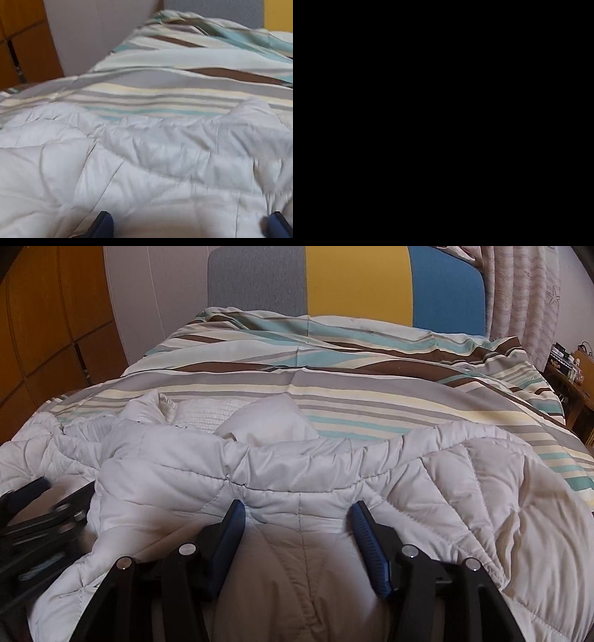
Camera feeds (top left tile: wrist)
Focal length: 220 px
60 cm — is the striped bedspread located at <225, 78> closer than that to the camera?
Yes

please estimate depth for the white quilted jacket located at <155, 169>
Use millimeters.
127 mm

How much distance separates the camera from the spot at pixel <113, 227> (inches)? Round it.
4 in

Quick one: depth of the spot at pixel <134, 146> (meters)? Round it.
0.14 m

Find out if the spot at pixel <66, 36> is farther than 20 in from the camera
Yes

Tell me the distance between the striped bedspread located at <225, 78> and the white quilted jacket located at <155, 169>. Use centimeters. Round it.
23 cm

